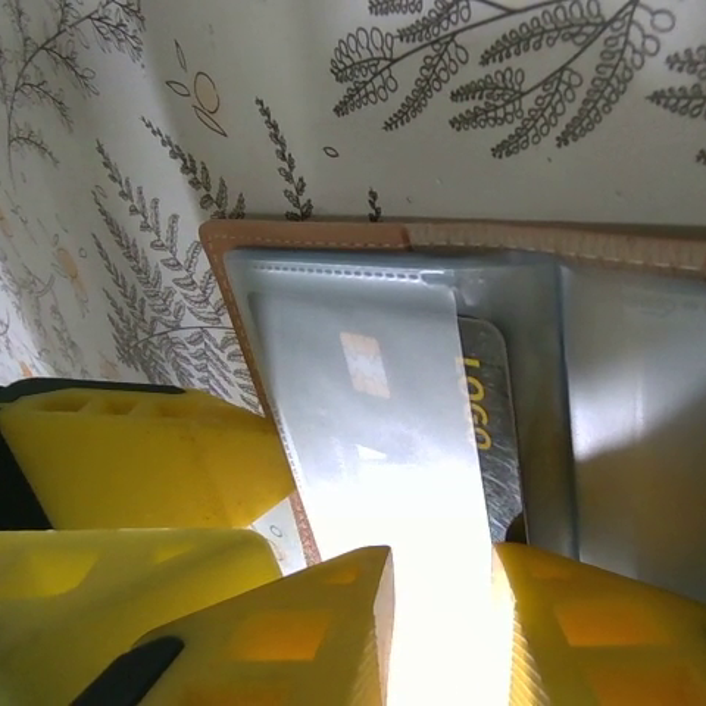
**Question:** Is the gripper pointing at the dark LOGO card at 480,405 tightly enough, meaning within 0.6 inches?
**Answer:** nope

